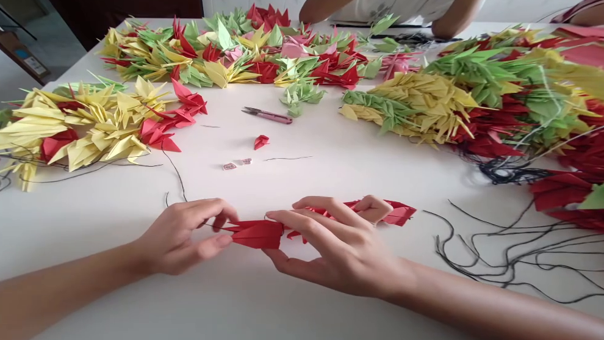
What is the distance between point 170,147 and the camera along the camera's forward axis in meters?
0.274

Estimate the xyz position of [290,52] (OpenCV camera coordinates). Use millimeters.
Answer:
(-31, -374, 464)

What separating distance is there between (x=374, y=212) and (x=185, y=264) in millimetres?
176

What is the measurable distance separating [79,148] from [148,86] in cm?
22.0

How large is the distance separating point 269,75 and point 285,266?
1.598 ft

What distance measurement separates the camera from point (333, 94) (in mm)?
470

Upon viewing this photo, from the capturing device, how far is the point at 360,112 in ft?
1.357

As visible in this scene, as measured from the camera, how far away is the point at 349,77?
0.467m

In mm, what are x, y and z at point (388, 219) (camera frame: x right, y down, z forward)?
(99, 80, 291)

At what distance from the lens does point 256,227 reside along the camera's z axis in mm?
181

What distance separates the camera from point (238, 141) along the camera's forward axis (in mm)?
318

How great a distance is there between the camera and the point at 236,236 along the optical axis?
170 mm

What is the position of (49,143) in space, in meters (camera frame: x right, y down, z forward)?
(-0.389, -0.054, 0.192)

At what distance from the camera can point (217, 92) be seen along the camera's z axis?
378 millimetres

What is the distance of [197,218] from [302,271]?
11.1 centimetres

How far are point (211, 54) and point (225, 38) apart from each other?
0.171ft

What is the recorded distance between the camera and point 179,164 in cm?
26.2
